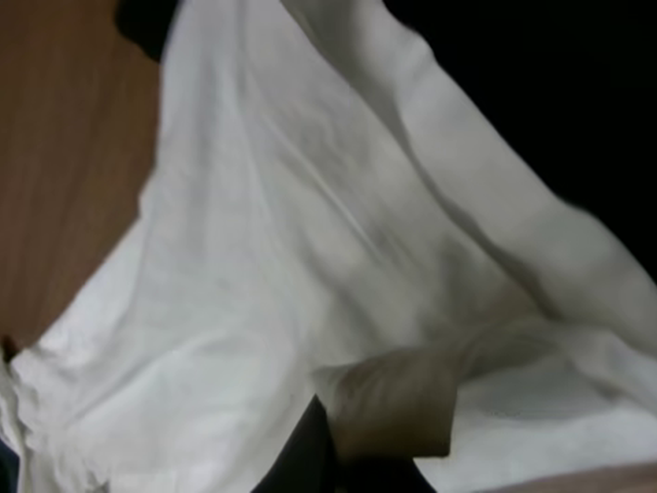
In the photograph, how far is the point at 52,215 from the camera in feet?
1.128

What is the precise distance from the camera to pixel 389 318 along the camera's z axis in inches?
6.80

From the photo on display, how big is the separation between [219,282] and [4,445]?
1.561 feet

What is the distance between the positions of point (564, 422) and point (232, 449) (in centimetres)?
19.9

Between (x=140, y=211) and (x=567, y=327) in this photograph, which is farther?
(x=140, y=211)

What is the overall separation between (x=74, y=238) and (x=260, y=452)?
207 mm

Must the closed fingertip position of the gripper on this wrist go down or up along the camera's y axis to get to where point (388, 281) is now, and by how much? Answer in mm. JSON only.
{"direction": "up", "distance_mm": 21}

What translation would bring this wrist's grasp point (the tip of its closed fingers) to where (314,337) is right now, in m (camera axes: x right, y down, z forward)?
(-0.009, 0.006, 0.105)

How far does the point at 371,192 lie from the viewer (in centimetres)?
16.3

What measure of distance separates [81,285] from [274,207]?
22.6 cm

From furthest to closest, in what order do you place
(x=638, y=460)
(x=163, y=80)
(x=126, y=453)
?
(x=126, y=453), (x=163, y=80), (x=638, y=460)

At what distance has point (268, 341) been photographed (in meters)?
0.220

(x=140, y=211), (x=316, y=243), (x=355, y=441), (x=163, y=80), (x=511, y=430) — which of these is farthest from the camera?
(x=140, y=211)

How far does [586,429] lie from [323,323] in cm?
10.4

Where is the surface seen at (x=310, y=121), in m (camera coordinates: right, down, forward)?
(-0.007, -0.048, 0.171)

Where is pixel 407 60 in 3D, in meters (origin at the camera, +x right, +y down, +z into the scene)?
(0.025, -0.059, 0.139)

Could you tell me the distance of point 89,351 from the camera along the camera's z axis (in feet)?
1.166

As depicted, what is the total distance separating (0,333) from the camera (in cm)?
51.7

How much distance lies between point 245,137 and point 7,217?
331 mm

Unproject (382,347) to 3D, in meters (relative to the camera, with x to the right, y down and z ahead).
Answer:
(0.022, 0.040, 0.177)

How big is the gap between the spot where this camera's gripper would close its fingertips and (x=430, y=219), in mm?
78

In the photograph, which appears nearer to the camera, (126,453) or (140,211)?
(140,211)

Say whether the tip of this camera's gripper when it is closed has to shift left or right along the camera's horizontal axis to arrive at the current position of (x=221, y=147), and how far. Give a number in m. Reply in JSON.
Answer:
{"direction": "left", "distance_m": 0.052}

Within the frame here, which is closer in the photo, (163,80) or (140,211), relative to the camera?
(163,80)

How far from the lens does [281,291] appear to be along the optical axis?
207 millimetres

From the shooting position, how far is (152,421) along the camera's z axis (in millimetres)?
320

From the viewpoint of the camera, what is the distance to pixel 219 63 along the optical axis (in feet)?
0.620
